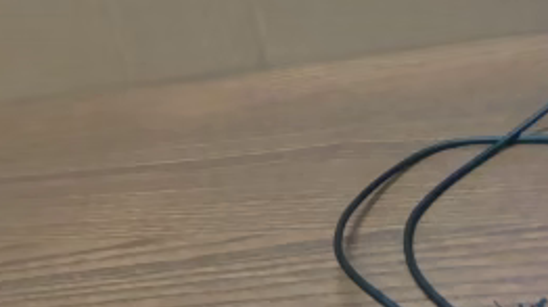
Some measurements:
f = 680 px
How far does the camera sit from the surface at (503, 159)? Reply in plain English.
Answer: From the look of it, the surface at (503, 159) is 43.9 cm from the camera.
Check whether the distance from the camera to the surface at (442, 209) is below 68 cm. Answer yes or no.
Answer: Yes
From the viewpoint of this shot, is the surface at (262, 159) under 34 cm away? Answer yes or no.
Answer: No
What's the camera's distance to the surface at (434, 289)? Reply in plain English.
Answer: The surface at (434, 289) sits 35.7 cm from the camera.
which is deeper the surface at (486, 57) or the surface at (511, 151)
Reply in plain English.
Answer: Of the surface at (486, 57) and the surface at (511, 151), the more distant from the viewpoint is the surface at (486, 57).
